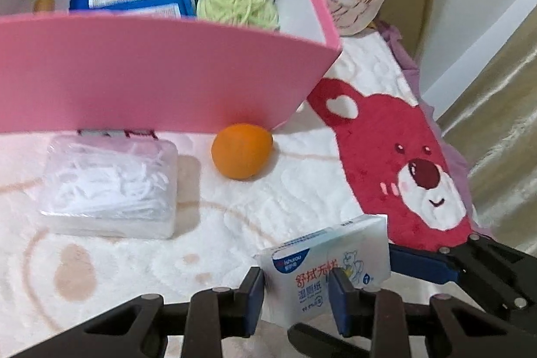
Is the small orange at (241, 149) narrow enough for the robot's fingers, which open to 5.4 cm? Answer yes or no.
Yes

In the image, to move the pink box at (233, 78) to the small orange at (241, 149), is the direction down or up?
Down

